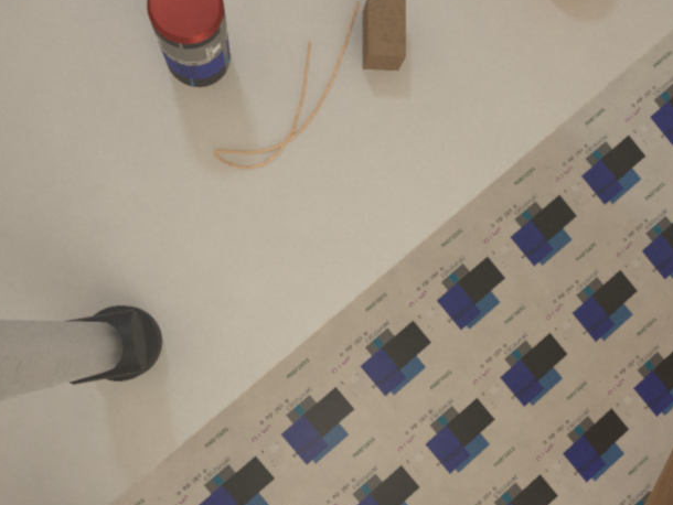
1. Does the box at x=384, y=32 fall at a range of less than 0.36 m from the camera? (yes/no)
no
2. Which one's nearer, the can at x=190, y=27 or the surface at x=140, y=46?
the can at x=190, y=27
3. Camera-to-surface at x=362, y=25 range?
0.73 m
